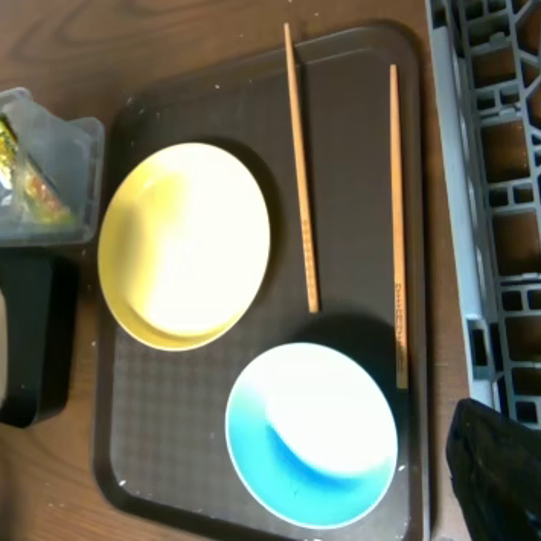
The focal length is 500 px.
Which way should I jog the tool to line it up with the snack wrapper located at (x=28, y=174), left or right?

left

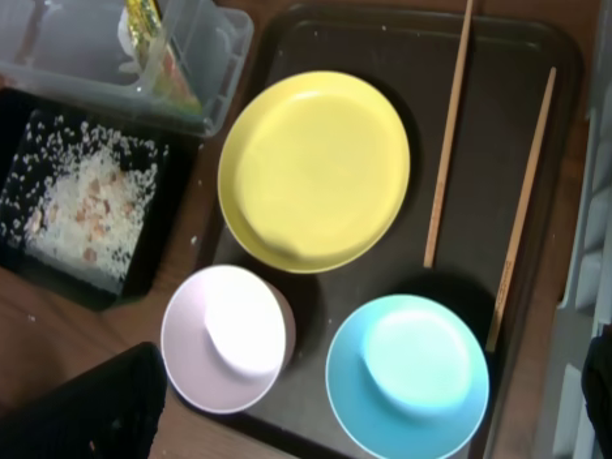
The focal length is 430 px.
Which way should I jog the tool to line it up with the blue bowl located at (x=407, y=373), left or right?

right

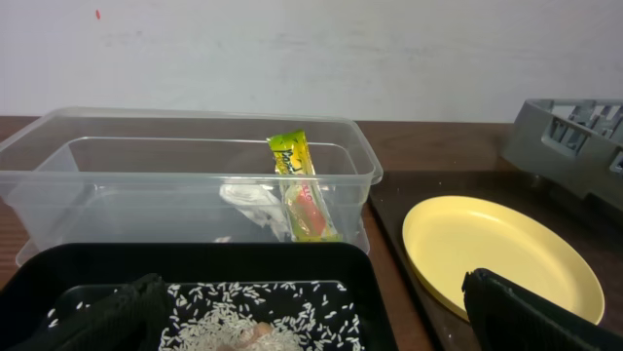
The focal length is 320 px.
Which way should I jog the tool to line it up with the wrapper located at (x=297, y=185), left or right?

left

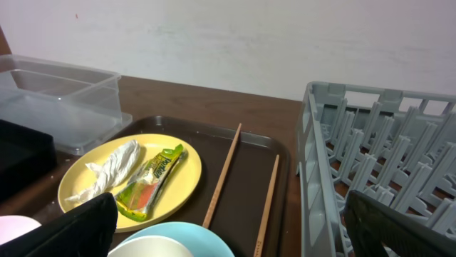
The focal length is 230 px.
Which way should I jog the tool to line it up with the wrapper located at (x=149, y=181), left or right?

left

